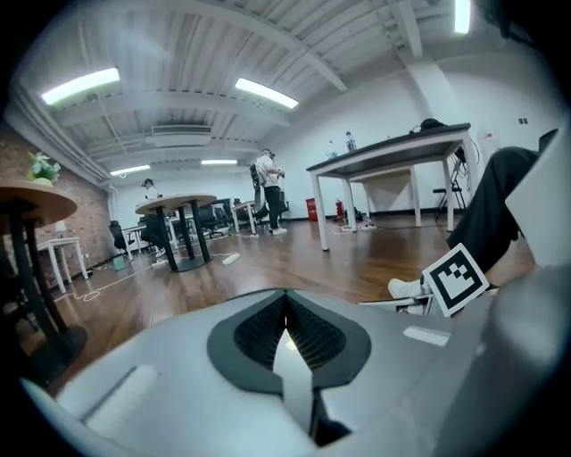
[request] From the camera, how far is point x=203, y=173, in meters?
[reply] about 4.386m
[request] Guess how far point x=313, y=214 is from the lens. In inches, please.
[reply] about 130.4in
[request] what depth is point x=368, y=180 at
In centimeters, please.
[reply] about 223.8cm
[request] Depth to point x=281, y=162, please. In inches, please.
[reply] about 154.6in
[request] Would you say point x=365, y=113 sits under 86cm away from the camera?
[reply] no
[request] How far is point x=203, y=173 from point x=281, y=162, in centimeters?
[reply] about 294.0cm
